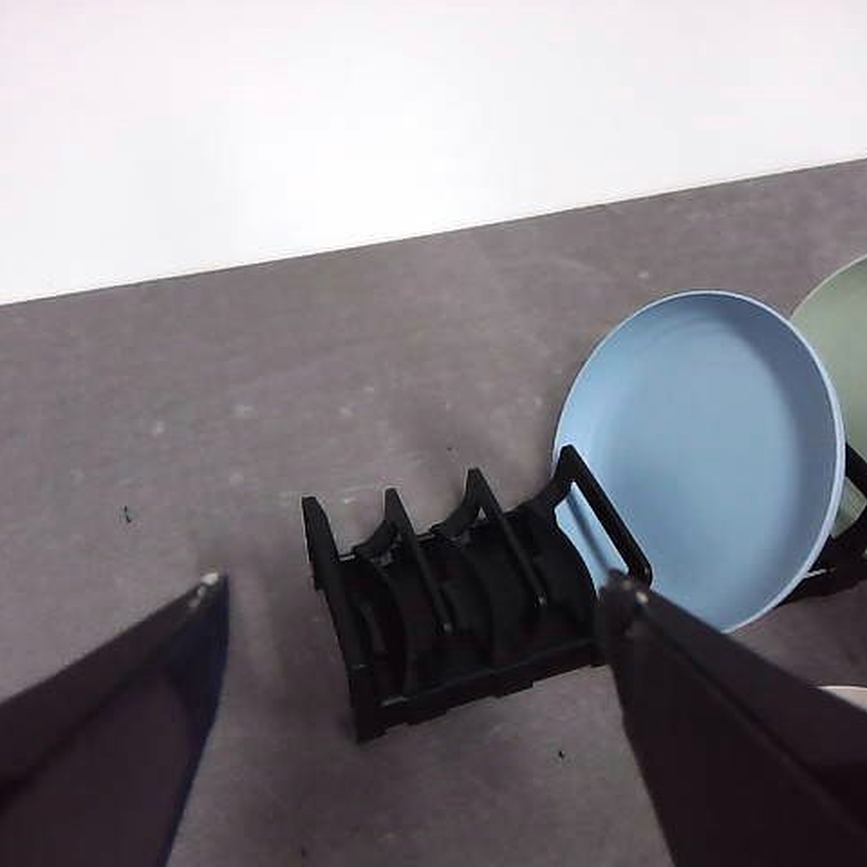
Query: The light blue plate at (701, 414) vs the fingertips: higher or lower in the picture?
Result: higher
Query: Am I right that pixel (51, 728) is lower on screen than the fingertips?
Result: yes
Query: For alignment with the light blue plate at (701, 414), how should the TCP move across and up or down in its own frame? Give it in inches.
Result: right: 6.8 inches; down: 3.6 inches
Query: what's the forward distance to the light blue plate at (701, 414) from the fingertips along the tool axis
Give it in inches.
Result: approx. 14.1 inches
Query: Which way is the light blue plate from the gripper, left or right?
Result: right
